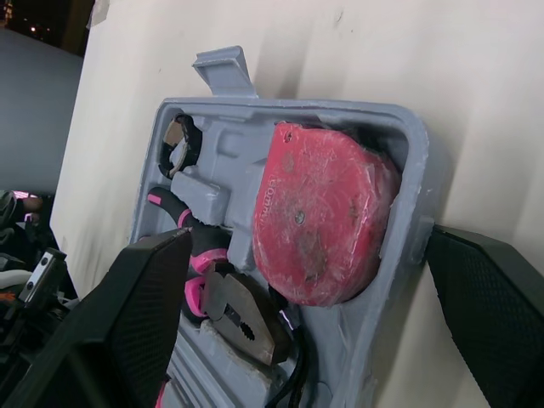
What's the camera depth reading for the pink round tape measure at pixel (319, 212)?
10.4 cm, roughly.

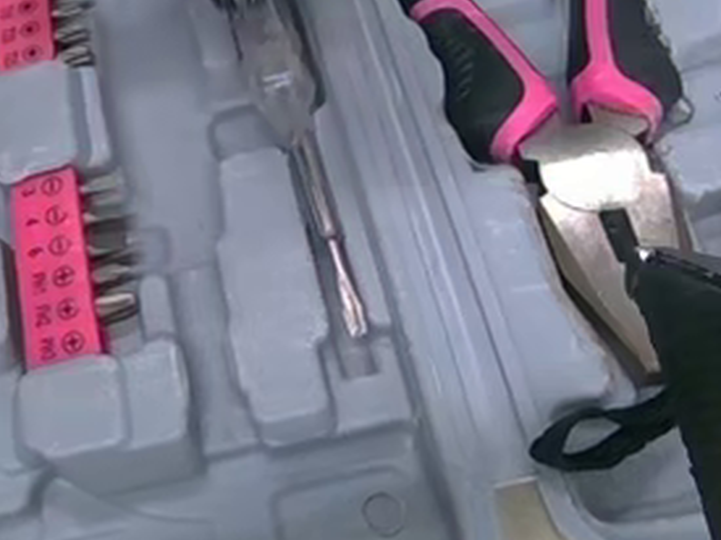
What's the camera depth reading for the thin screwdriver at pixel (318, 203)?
22.4 cm, roughly.

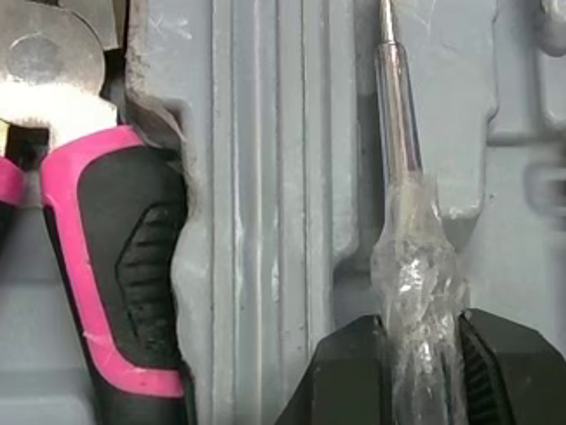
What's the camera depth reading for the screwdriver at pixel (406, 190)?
10.7 cm, roughly.

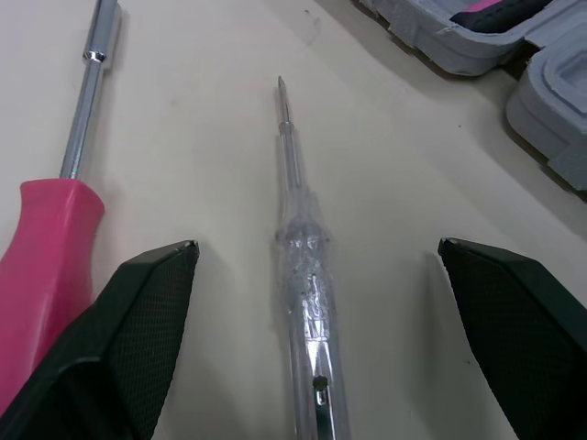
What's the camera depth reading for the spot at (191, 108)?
12.6 cm, roughly.

